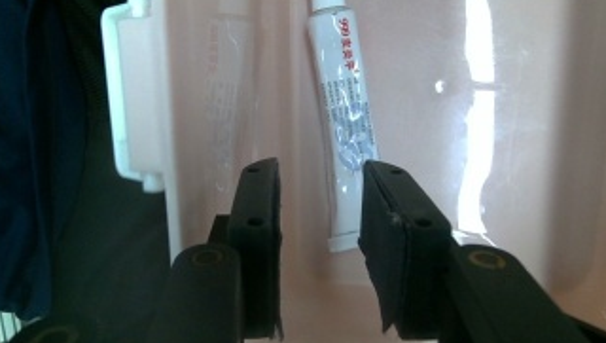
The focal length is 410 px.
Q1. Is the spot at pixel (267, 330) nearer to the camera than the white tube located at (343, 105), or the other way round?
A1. The spot at pixel (267, 330).

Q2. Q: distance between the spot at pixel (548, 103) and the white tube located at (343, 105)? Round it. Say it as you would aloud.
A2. Nine centimetres.

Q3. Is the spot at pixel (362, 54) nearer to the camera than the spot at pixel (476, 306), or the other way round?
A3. The spot at pixel (476, 306).

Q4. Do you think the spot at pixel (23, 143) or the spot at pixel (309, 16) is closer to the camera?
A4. The spot at pixel (309, 16).

